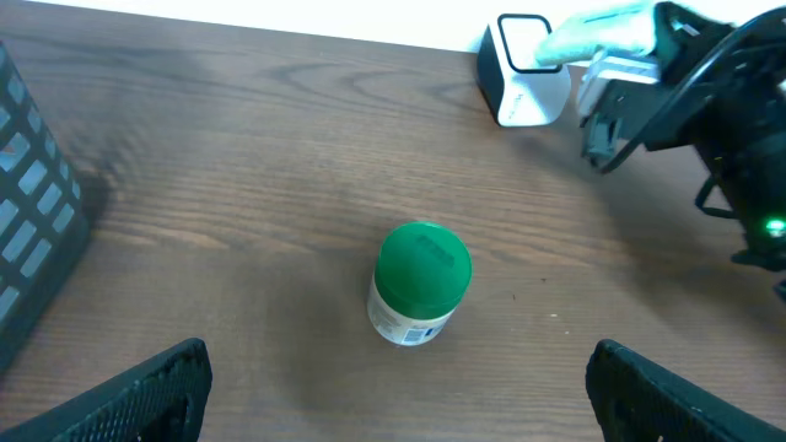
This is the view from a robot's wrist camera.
[request] How far away from the viewer does the green-lidded jar sit, in mm? Tell me briefly.
[reply] Looks like 266 millimeters.
[request] Horizontally speaking, is the green-lidded jar right of the tool tip?
[reply] Yes
